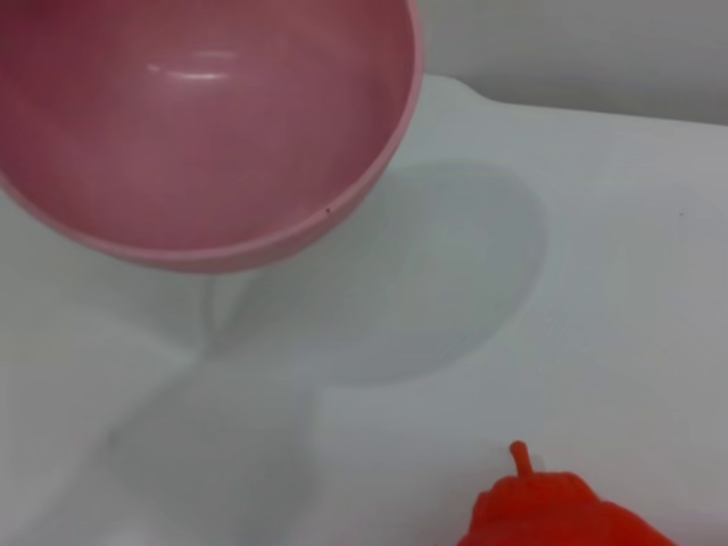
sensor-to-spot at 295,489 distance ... 28 cm
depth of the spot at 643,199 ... 36 cm
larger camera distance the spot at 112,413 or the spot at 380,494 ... the spot at 112,413
